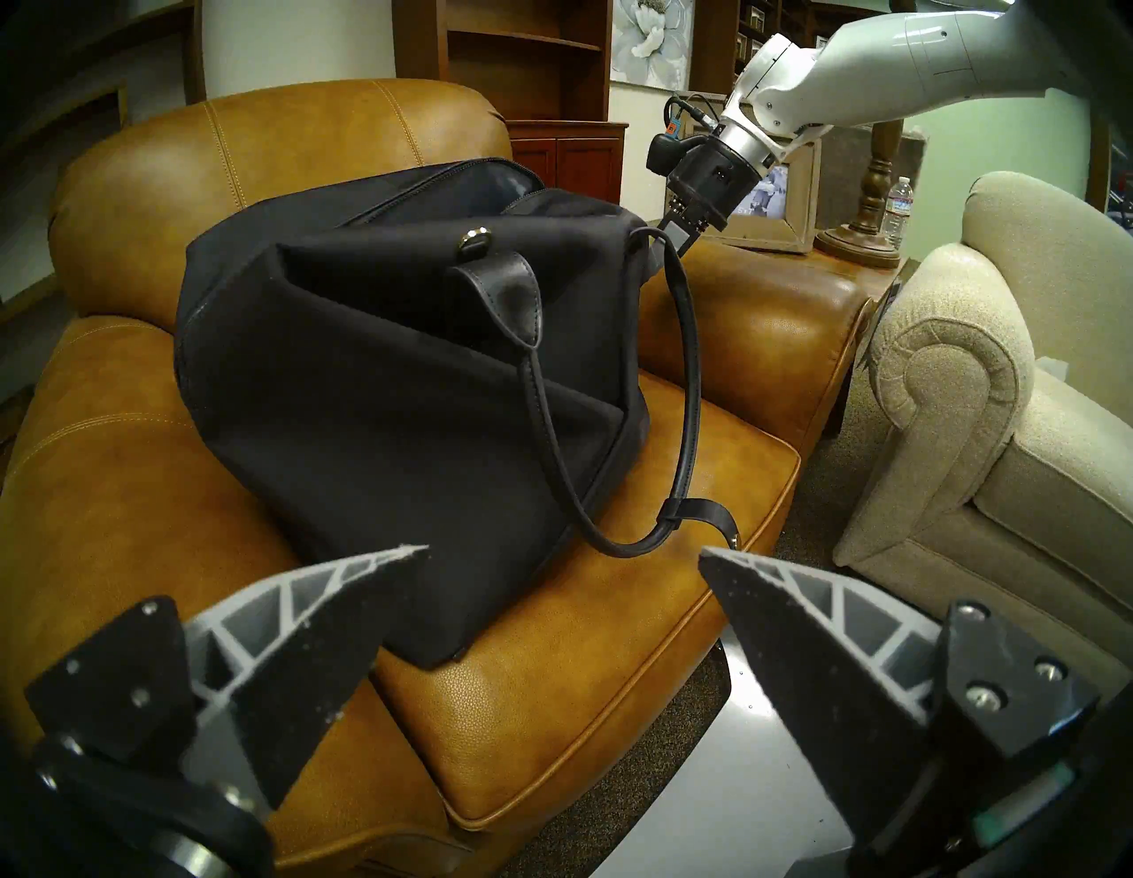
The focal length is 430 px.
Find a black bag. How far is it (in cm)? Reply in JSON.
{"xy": [360, 327], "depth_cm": 19.6}
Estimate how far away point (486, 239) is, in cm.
22.1
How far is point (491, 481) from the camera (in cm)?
27.8
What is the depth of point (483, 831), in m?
0.25
